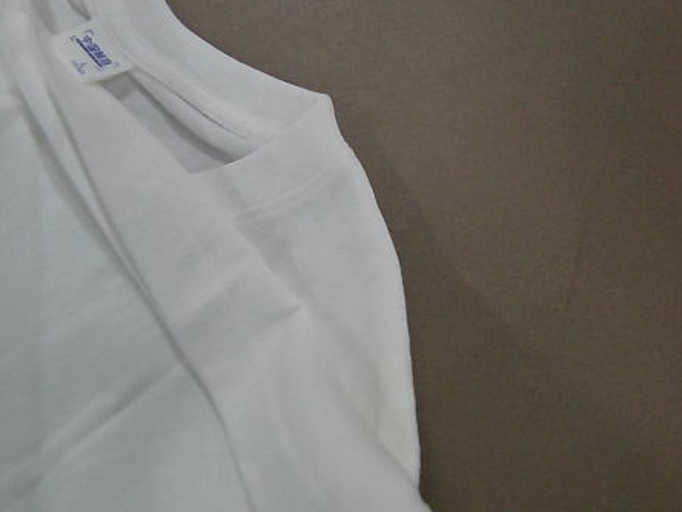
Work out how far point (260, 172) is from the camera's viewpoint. 246 millimeters
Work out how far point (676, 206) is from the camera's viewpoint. 248 millimeters
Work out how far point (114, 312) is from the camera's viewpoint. 250 millimeters
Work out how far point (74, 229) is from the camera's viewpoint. 261 millimeters
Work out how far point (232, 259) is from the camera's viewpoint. 228 millimeters
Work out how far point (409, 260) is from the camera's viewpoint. 250 millimeters
